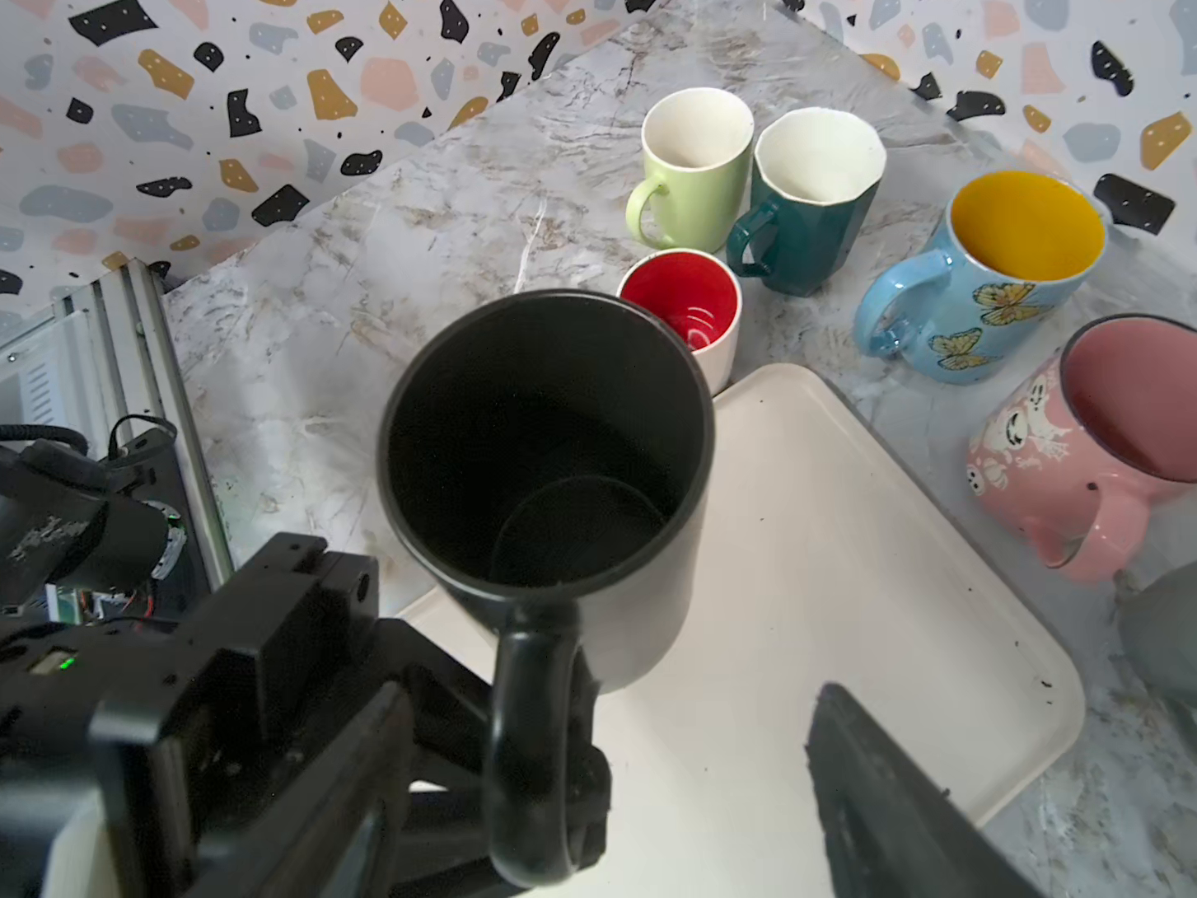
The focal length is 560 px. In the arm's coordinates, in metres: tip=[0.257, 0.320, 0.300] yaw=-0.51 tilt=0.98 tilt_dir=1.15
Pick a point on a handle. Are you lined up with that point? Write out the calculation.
Handle: at (521, 776)
Where the gripper would land if lowered straight down: (665, 727)
Offset right in the picture ~ -0.020 m
Offset up in the picture ~ -0.010 m
Picture right, in the arm's axes = (cos(yaw), sin(yaw)) = (cos(-0.51), sin(-0.51)) = (0.873, -0.488)
Picture up, in the arm's axes = (-sin(yaw), cos(yaw)) = (0.488, 0.873)
Move = offset right * picture right + offset up * picture up = -0.020 * (0.873, -0.488) + (-0.010) * (0.488, 0.873) = (-0.022, 0.001) m
Target = tip + move = (0.257, 0.320) + (-0.022, 0.001) = (0.235, 0.321) m
Length of the move = sqrt((-0.022)**2 + 0.001**2) = 0.022 m
Lined up (within 0.02 m)? 0.022 >= 0.02, so no
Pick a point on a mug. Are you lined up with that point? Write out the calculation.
Mug: at (1137, 418)
Where the gripper would land if lowered straight down: (665, 727)
Offset right in the picture ~ 0.274 m
Offset up in the picture ~ 0.139 m
Picture right, in the arm's axes = (cos(yaw), sin(yaw)) = (cos(-0.51), sin(-0.51)) = (0.873, -0.488)
Picture up, in the arm's axes = (-sin(yaw), cos(yaw)) = (0.488, 0.873)
Move = offset right * picture right + offset up * picture up = 0.274 * (0.873, -0.488) + 0.139 * (0.488, 0.873) = (0.307, -0.012) m
Target = tip + move = (0.257, 0.320) + (0.307, -0.012) = (0.564, 0.308) m
Length of the move = sqrt(0.307**2 + (-0.012)**2) = 0.307 m
Lined up (within 0.02 m)? 0.307 >= 0.02, so no
